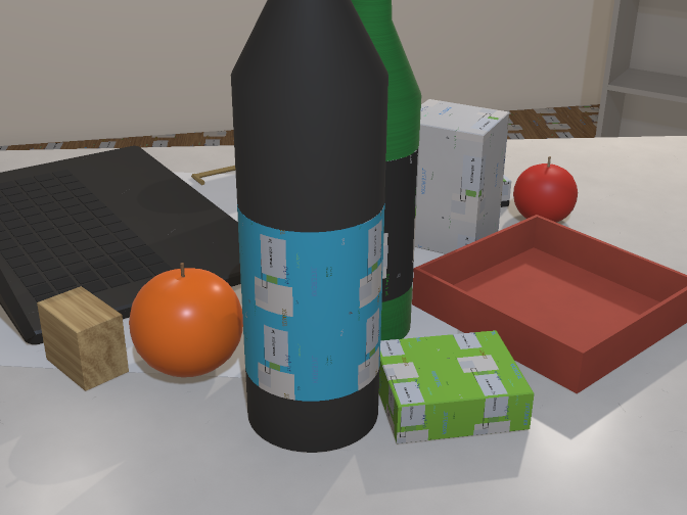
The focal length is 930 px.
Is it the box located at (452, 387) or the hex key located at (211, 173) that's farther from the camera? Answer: The hex key.
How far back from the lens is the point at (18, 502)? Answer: 54.7 cm.
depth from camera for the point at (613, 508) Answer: 54.4 cm.
